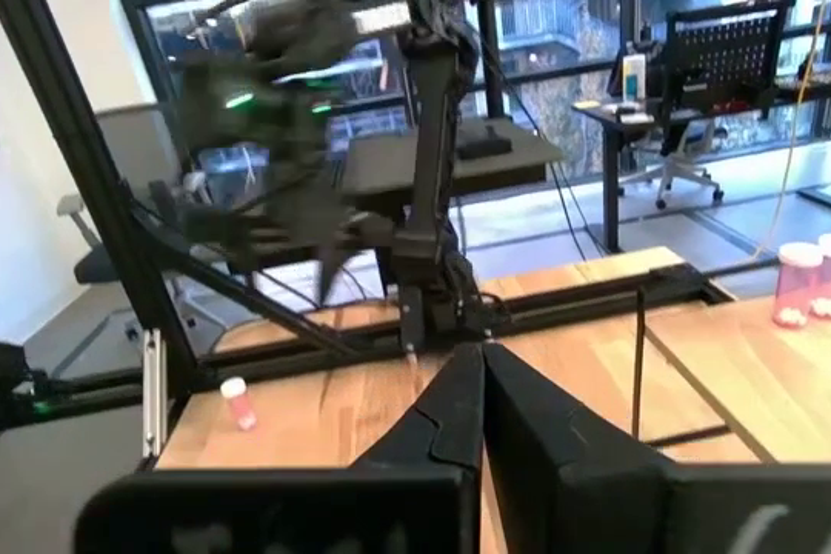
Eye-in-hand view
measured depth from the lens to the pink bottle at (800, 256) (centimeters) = 36.2
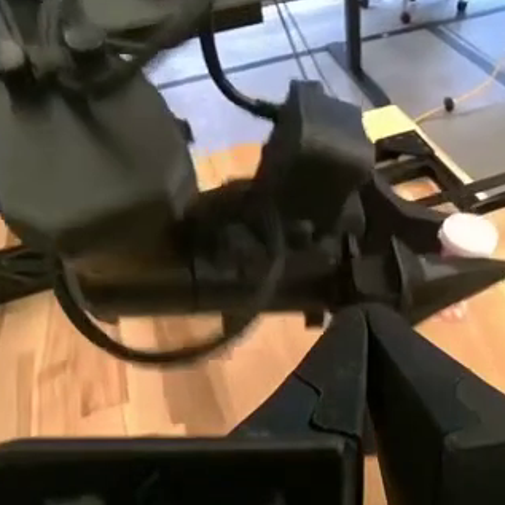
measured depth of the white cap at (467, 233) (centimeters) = 24.8
